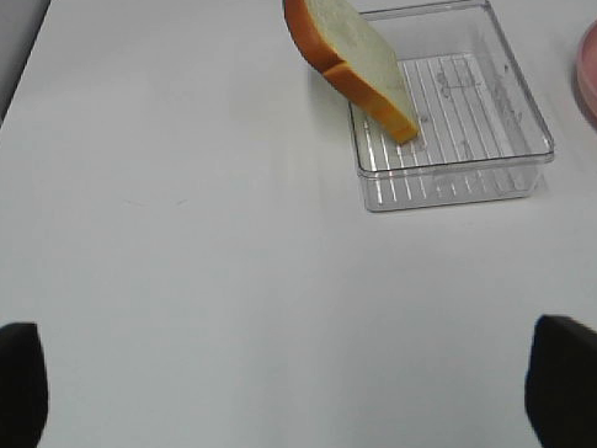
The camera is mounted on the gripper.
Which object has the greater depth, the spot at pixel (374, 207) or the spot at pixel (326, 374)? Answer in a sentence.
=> Between the spot at pixel (374, 207) and the spot at pixel (326, 374), the one lying at greater depth is the spot at pixel (374, 207).
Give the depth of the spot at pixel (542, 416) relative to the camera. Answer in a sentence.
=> The z-distance from the camera to the spot at pixel (542, 416) is 11.8 cm.
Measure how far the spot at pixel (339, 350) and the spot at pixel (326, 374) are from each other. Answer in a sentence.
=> Taking depth into account, the spot at pixel (339, 350) and the spot at pixel (326, 374) are 1.8 cm apart.
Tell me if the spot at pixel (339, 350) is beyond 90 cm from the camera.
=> No
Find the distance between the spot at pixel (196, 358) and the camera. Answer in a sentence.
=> The spot at pixel (196, 358) has a depth from the camera of 38.9 cm.
